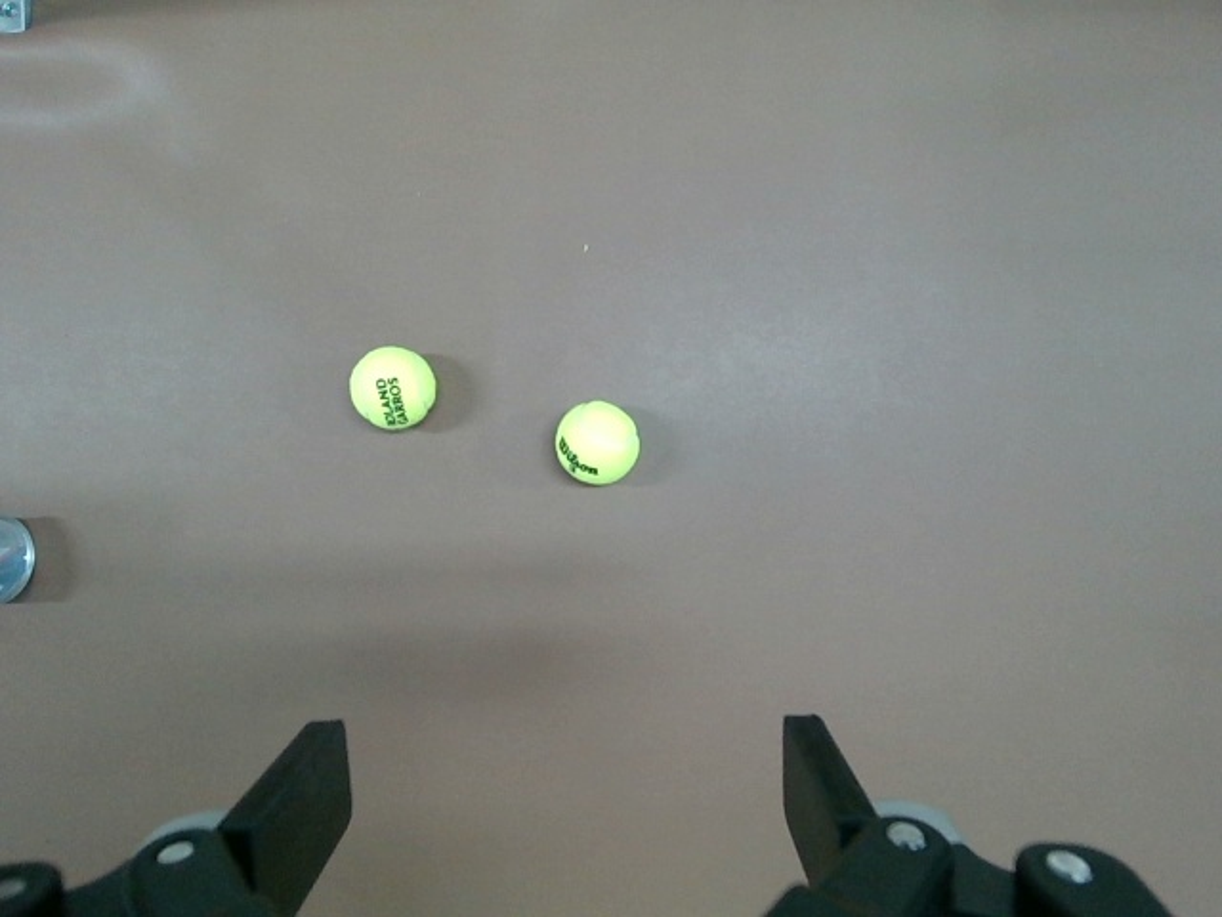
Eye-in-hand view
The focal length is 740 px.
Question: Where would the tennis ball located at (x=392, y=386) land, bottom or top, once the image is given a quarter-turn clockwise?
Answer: top

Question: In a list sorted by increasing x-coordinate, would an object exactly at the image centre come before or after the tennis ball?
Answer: after

